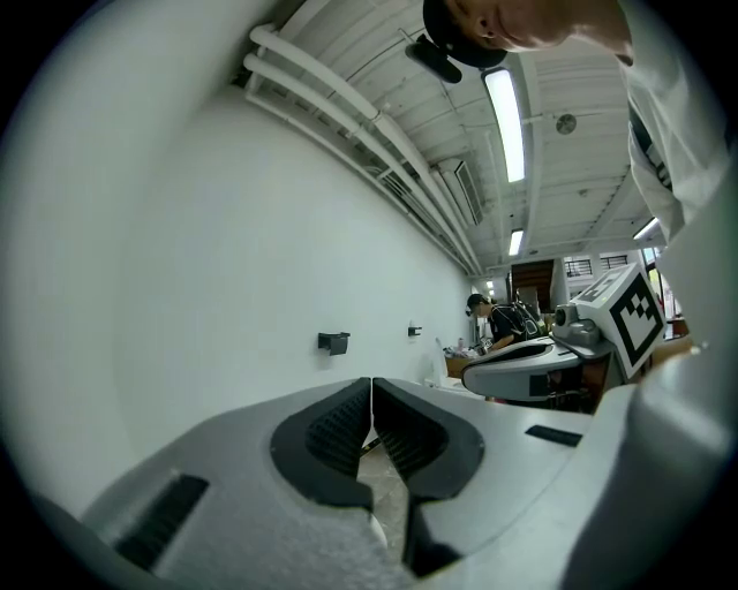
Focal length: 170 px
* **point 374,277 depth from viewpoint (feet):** 4.8
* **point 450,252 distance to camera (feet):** 10.3
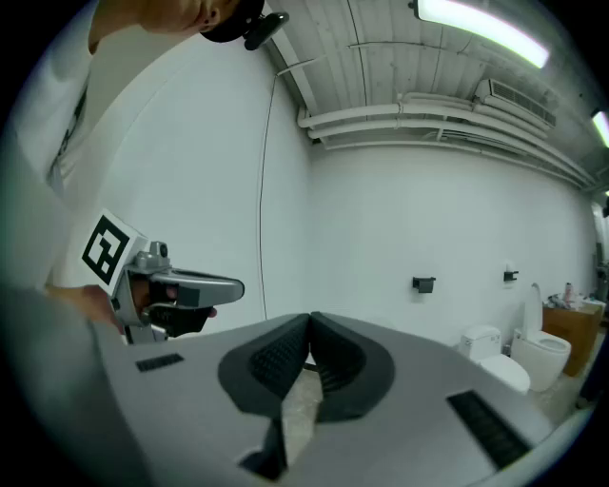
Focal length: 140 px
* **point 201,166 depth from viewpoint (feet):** 1.4
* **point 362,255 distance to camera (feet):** 4.1
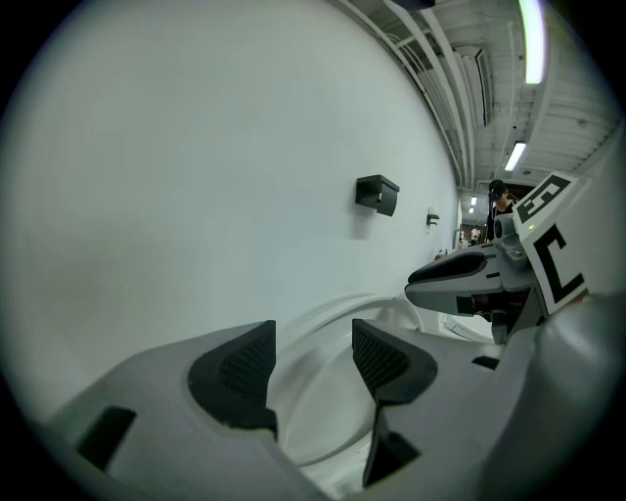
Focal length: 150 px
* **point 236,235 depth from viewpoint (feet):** 1.1
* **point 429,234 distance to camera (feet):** 4.4
